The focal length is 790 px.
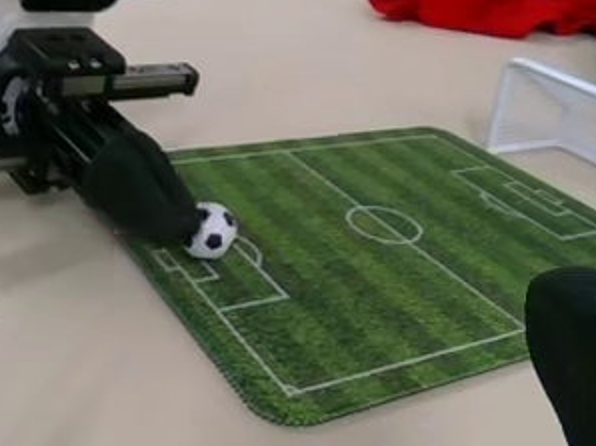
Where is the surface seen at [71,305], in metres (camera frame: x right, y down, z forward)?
(-0.080, 0.029, 0.273)

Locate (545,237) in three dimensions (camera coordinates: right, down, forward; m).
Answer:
(0.112, 0.006, 0.370)

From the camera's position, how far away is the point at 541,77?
0.427 meters

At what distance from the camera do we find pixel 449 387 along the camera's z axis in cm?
26.0

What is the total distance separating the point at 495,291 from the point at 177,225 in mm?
128

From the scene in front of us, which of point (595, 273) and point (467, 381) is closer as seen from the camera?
point (595, 273)

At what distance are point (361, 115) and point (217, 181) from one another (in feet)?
0.486

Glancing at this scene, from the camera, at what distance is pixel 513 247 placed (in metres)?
0.357

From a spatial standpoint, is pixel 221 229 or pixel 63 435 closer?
pixel 63 435

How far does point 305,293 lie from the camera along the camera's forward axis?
0.299 m

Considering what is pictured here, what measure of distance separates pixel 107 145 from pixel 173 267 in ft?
0.172

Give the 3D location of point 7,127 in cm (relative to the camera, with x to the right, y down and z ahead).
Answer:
(-11.7, -3.9, 31.2)

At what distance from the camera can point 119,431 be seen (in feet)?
0.720

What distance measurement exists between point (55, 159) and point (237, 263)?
0.084m

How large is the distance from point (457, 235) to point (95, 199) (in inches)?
6.37

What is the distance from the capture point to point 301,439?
228 mm

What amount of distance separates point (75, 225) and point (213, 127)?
14.0 cm

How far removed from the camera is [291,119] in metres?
0.472

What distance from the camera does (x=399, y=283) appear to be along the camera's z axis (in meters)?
0.314

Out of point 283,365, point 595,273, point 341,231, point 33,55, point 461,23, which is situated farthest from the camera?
point 461,23

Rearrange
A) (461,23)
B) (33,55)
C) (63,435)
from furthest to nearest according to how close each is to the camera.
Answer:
(461,23) > (33,55) > (63,435)

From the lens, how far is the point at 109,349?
0.253 metres

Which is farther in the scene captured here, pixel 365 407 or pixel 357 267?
pixel 357 267
